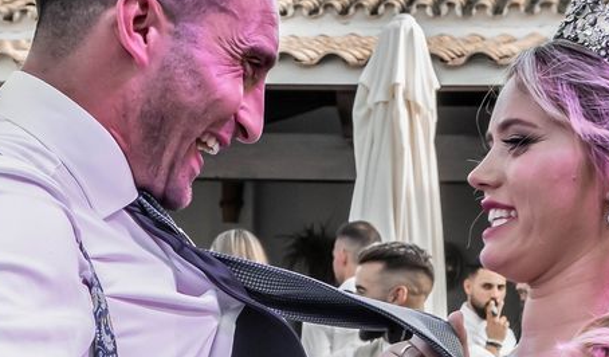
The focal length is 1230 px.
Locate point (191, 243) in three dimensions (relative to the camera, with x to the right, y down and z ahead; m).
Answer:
(-0.17, 0.10, 1.85)

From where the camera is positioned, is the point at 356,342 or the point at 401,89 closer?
the point at 356,342

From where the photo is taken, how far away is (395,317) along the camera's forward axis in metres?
1.98

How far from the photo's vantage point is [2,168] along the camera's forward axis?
4.33 feet

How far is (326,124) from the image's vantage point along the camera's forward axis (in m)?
9.94

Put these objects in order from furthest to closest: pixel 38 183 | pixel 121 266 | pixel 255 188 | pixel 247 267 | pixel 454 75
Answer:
pixel 255 188
pixel 454 75
pixel 247 267
pixel 121 266
pixel 38 183

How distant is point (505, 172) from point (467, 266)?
9001mm

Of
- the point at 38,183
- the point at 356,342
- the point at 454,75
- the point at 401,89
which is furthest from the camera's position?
the point at 454,75

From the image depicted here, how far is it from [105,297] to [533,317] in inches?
38.3

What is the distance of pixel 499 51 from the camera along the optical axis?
8572 millimetres

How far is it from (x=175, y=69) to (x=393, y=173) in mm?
5024

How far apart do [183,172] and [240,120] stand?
0.38 feet

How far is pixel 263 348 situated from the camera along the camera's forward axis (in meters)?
1.90

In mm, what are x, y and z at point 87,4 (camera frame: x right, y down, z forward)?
(-294, -236, 1679)

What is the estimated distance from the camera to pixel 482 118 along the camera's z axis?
958 cm

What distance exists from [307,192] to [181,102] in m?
9.94

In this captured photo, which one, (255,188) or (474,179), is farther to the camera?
(255,188)

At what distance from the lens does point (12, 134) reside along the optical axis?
153cm

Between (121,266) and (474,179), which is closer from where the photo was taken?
(121,266)

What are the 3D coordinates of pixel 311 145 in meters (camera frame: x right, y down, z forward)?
(0.06, -0.26, 9.78)

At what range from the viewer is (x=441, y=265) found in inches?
263

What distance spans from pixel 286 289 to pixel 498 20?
9.18 meters

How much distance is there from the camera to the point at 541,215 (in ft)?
6.91
